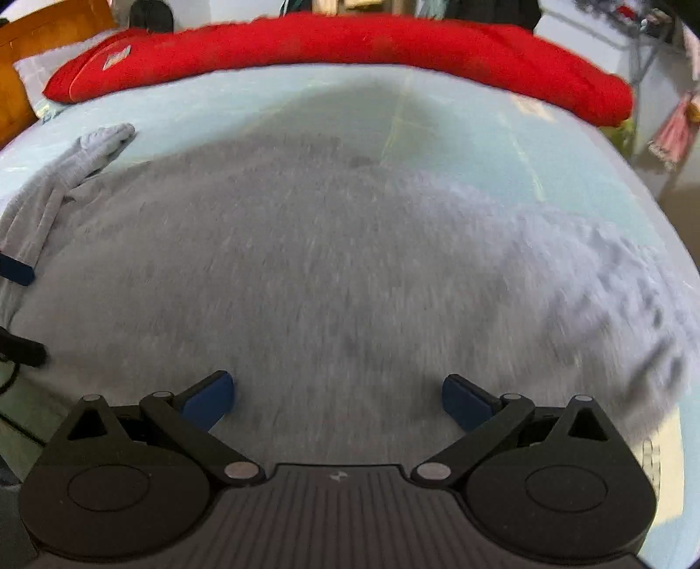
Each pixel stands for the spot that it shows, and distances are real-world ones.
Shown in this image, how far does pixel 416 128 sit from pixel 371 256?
0.789 feet

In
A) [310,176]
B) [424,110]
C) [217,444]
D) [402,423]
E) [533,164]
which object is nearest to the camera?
[217,444]

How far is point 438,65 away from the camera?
54.2 centimetres

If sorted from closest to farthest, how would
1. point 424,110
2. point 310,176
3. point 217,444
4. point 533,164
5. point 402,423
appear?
point 217,444 < point 402,423 < point 310,176 < point 533,164 < point 424,110

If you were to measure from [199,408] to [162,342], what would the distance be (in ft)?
0.258

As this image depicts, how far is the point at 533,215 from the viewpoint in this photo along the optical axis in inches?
8.24

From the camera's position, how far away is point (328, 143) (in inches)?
10.38

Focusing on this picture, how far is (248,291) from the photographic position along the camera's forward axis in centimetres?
17.6

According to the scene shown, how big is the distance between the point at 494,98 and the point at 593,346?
537 mm

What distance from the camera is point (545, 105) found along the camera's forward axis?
51.8cm

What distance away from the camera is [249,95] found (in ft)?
1.406

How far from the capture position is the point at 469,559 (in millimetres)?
34

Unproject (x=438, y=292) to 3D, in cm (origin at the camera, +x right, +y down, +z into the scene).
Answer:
(5.3, -0.5, 17.7)

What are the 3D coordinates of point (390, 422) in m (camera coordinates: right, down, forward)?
(0.021, 0.055, 0.139)

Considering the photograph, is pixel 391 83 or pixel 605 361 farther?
pixel 391 83

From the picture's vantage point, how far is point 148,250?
19.7 cm

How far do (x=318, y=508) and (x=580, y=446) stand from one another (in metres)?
0.058

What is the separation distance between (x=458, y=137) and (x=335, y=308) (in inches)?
11.46

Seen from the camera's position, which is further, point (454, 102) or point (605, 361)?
point (454, 102)

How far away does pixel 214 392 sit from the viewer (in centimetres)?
11.1

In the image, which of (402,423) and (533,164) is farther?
(533,164)

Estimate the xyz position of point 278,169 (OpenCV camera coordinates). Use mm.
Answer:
(-53, -107, 245)

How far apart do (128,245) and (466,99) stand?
532mm
